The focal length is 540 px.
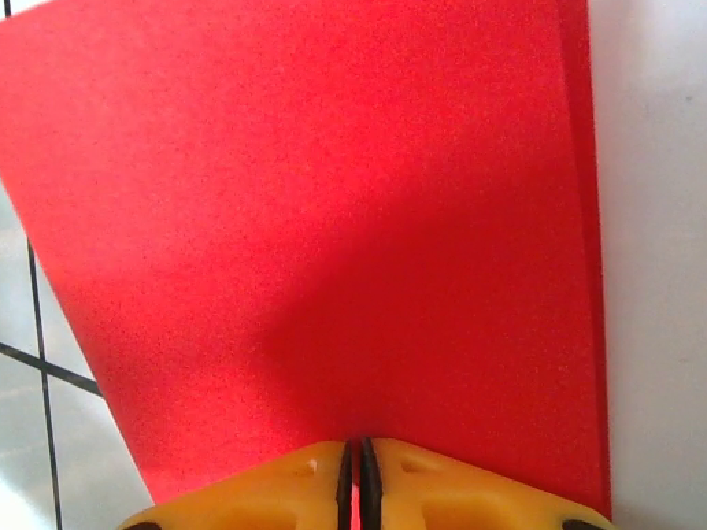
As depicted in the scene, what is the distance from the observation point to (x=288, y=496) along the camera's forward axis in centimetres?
7.0

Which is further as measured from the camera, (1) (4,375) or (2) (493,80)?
(1) (4,375)

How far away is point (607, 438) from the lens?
0.070 m

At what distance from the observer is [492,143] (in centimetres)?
6.7

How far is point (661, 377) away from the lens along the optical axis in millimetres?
66

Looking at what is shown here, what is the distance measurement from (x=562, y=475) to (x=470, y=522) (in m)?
0.014

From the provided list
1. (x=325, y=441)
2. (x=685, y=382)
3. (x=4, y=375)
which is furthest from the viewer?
(x=4, y=375)

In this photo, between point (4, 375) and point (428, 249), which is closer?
point (428, 249)

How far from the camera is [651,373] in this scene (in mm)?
66

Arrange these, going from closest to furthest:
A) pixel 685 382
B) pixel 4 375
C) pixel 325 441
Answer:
pixel 685 382, pixel 325 441, pixel 4 375

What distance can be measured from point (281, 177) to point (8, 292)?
0.146 m

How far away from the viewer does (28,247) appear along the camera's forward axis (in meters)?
0.167

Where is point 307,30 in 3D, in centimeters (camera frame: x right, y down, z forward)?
(-0.6, -3.2, 7.3)

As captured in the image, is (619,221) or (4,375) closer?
(619,221)

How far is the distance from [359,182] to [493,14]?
0.027 metres

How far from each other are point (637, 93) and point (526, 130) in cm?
1.3

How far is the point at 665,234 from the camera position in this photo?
0.063 m

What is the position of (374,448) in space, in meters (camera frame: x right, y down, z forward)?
(0.003, 0.029, 0.085)

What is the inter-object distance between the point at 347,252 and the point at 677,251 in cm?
4.2

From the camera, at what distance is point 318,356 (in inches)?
3.45

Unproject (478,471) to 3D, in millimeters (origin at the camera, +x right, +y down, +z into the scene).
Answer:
(18, 29, 76)

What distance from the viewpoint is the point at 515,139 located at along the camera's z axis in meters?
0.066
